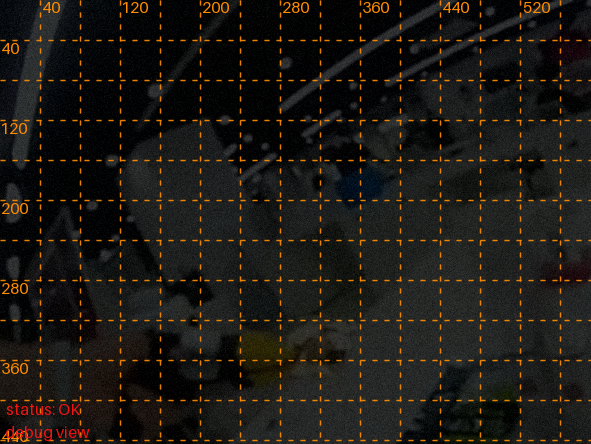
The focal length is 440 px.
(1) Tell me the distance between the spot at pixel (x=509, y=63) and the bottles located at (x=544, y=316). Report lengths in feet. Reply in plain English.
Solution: As the crow flies, the spot at pixel (x=509, y=63) to the bottles located at (x=544, y=316) is 18.7 ft.
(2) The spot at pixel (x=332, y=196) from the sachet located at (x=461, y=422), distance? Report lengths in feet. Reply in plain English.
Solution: The spot at pixel (x=332, y=196) and the sachet located at (x=461, y=422) sit about 10.3 ft from each other.
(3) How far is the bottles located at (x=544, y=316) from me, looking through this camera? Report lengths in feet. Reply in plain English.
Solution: From the lens, the bottles located at (x=544, y=316) are about 0.8 ft away.
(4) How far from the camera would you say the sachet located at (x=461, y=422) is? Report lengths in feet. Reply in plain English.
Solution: The camera sees the sachet located at (x=461, y=422) at a depth of 1.1 ft.
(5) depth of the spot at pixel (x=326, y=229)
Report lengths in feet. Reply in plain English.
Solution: The spot at pixel (x=326, y=229) sits 13.4 ft from the camera.
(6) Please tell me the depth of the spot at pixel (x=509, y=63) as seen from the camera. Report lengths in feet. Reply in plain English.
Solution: The picture puts the spot at pixel (x=509, y=63) at a depth of 16.0 ft.
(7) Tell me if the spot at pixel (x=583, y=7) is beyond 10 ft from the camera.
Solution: yes
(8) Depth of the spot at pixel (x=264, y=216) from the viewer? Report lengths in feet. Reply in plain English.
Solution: The picture puts the spot at pixel (x=264, y=216) at a depth of 13.7 ft.
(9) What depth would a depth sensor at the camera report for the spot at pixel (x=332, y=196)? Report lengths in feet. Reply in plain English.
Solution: From the viewpoint of this photo, the spot at pixel (x=332, y=196) is 11.3 ft away.
